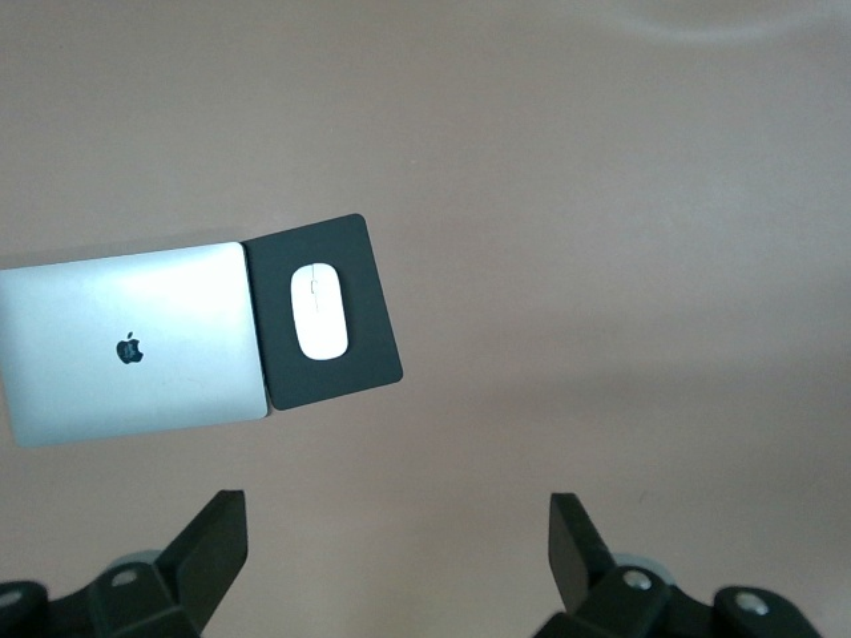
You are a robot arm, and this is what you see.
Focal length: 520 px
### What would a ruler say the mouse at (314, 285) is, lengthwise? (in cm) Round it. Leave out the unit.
11

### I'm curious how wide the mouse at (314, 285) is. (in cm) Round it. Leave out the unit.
6

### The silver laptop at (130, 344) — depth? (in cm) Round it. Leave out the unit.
60

